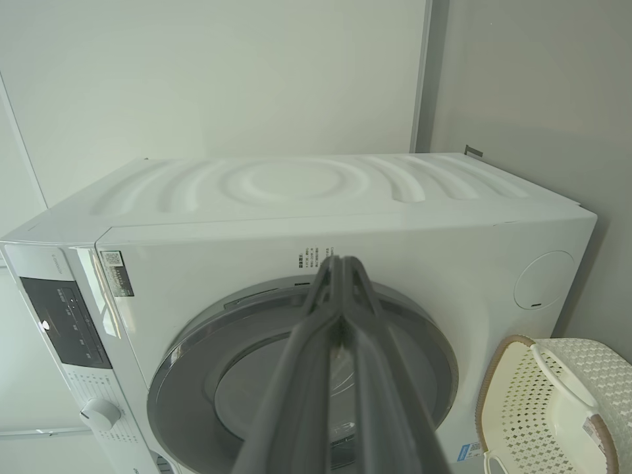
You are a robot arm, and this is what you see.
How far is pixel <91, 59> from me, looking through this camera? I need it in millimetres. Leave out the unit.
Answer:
738
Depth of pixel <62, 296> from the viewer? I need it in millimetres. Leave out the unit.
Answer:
362
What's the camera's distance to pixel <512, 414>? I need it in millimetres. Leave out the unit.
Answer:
563
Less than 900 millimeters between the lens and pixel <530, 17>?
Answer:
yes
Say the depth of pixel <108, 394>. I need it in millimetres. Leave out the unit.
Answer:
443
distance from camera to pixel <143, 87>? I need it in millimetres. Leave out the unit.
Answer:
780
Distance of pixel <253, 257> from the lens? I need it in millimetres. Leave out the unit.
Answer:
383
